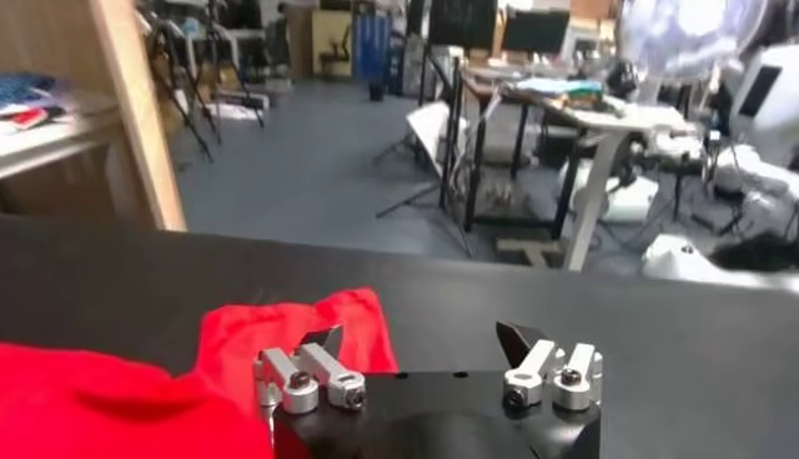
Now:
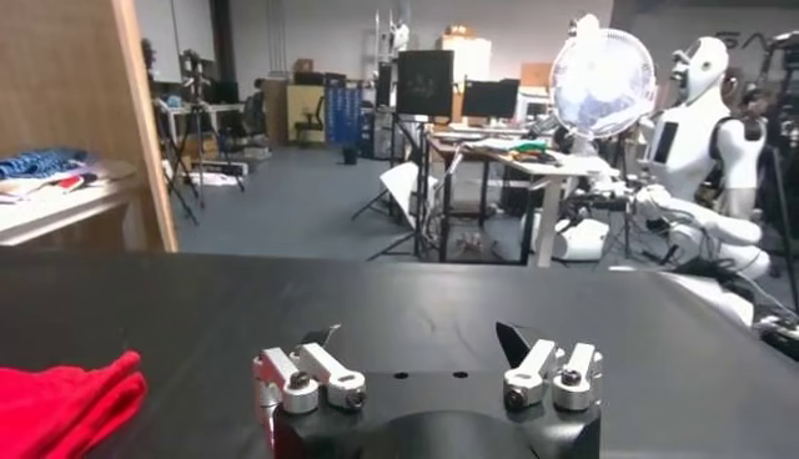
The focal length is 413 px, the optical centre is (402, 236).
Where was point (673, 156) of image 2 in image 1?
[766, 109]
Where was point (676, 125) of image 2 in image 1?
[777, 70]
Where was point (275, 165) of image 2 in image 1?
[297, 99]
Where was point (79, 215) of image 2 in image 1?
[40, 157]
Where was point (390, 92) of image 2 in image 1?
[422, 21]
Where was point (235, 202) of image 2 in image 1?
[253, 139]
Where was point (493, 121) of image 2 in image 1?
[536, 58]
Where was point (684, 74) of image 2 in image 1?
out of view
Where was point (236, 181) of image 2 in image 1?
[256, 115]
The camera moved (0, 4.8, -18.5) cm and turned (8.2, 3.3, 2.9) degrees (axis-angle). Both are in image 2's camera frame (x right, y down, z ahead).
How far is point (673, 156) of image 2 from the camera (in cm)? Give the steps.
In image 1: (766, 109)
Lens distortion: small
Without the rotation = (766, 109) rotated by (-8.2, -3.3, -2.9) degrees = (710, 160)
Disparity in x = 710 - 673 = 37 px
Pixels from centre = 710 - 402 = 308 px
Depth = (focal length * move right - pixels from centre * move ahead) / disparity = (413 * 0 - 308 * (-18.5)) / 37 = (0 - (-5698)) / 37 = 5698 / 37 = 154.0 cm
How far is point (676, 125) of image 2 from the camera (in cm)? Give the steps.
In image 1: (777, 70)
Lens distortion: small
Without the rotation = (777, 70) rotated by (-8.2, -3.3, -2.9) degrees = (713, 125)
Disparity in x = 713 - 676 = 37 px
Pixels from centre = 713 - 402 = 311 px
Depth = (focal length * move right - pixels from centre * move ahead) / disparity = (413 * 0 - 311 * (-18.5)) / 37 = (0 - (-5753.5)) / 37 = 5753.5 / 37 = 155.5 cm
